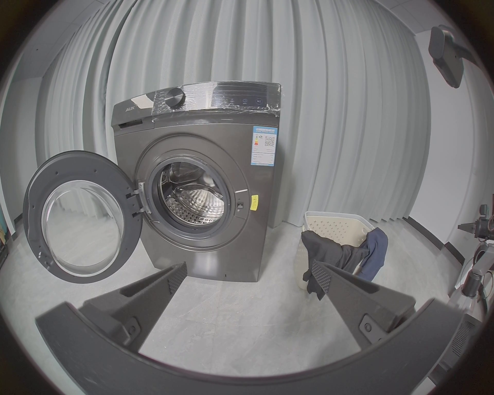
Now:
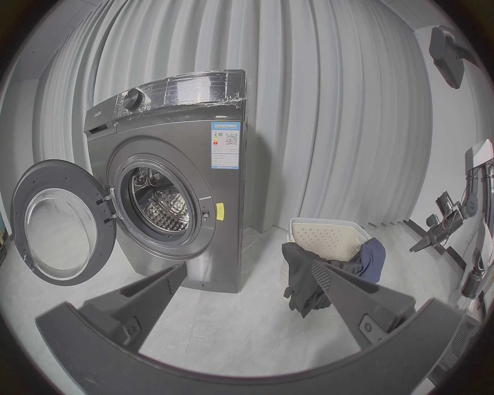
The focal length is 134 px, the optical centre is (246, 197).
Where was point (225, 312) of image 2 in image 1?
[247, 300]
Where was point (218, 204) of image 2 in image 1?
[253, 196]
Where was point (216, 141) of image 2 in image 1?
[257, 142]
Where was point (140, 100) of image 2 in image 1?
[184, 100]
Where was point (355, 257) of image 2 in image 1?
[362, 245]
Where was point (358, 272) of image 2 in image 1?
[365, 258]
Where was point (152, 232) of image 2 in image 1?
[179, 225]
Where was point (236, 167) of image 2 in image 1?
[272, 164]
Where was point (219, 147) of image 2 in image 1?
[258, 147]
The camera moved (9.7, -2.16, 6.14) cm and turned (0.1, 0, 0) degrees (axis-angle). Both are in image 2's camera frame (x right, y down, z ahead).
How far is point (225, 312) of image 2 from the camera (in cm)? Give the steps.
Same point in image 1: (247, 300)
Lens distortion: too large to triangulate
Depth by eye ≈ 48.3 cm
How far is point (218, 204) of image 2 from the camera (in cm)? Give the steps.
Same point in image 1: (253, 196)
Lens distortion: small
Without the rotation = (253, 196) rotated by (-0.1, 0, 0) degrees = (253, 196)
Shift in x = 253 − 218 = 35 px
Pixels from centre = 253 − 246 = 7 px
Depth = (focal length × move right − pixels from centre × move ahead) / shift = (134 × 9.7 − 7 × 6.14) / 35 = (1299.8 − 42.98) / 35 = 1256.82 / 35 = 35.9 cm
